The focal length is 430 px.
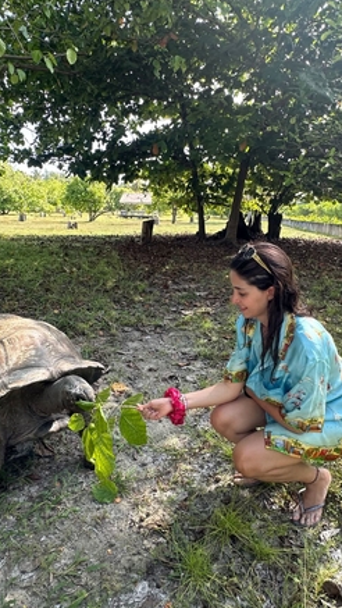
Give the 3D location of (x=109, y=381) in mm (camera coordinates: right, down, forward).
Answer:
(-485, 603, 3320)

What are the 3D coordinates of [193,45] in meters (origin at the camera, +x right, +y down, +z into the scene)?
(0.41, -4.69, 7.61)

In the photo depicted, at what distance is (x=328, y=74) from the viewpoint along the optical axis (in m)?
7.90

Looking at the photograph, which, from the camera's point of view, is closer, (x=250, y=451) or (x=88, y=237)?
(x=250, y=451)

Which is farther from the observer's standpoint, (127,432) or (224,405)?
(224,405)

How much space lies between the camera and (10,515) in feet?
6.83

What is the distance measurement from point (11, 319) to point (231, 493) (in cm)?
167

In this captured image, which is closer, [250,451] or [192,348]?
[250,451]

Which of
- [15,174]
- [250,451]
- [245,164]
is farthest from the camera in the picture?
[15,174]

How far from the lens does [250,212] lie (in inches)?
683

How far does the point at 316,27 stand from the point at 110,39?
143 inches

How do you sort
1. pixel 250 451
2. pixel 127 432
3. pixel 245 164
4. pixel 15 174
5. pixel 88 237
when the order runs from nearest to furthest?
pixel 127 432, pixel 250 451, pixel 245 164, pixel 88 237, pixel 15 174

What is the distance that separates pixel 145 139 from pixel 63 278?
4.60 m

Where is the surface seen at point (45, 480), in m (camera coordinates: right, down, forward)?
(-0.69, 0.96, 2.33)

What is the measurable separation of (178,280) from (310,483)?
198 inches

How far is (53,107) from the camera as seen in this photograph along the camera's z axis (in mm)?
8779

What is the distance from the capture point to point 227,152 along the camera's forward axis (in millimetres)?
8693

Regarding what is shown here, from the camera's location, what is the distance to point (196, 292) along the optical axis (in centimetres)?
616

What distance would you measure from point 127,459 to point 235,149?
7.63m

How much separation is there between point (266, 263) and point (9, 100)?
836cm

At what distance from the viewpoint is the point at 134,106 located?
9.07 metres

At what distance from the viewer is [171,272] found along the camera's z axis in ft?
25.0

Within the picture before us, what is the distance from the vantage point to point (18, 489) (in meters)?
2.27
